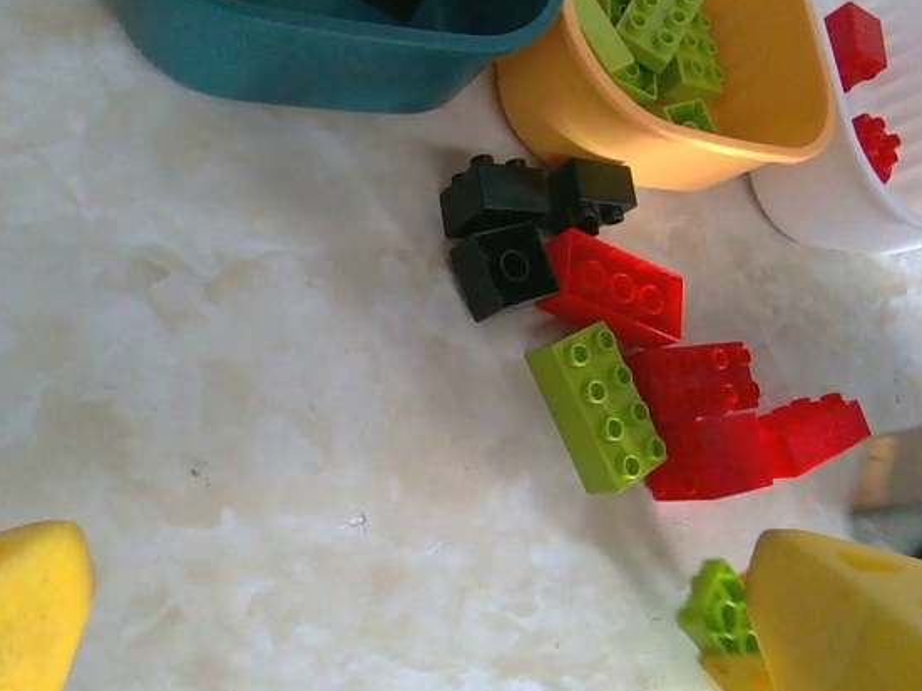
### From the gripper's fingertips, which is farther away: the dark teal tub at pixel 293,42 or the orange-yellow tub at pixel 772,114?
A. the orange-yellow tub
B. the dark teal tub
A

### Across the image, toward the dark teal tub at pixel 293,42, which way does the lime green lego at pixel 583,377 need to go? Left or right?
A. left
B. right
A

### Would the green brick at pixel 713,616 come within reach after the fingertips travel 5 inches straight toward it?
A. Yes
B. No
B

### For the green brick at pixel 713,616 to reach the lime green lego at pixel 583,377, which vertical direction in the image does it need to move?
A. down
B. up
B

